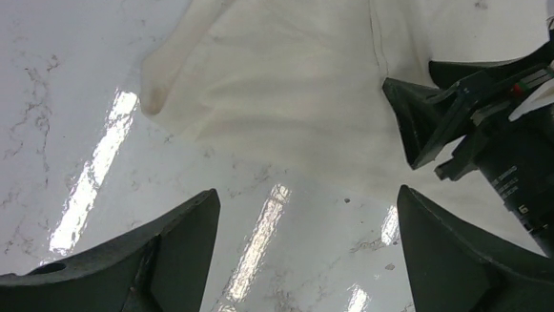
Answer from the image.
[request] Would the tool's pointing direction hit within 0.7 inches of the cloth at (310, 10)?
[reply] No
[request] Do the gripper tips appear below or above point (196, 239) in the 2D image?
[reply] The gripper tips appear above point (196, 239) in the 2D image.
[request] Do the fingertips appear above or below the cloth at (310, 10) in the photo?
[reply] The fingertips appear below the cloth at (310, 10) in the photo.
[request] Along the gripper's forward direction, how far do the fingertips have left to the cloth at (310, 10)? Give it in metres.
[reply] In the gripper's forward direction, the gap from the tips to the cloth at (310, 10) measures 0.206 metres.
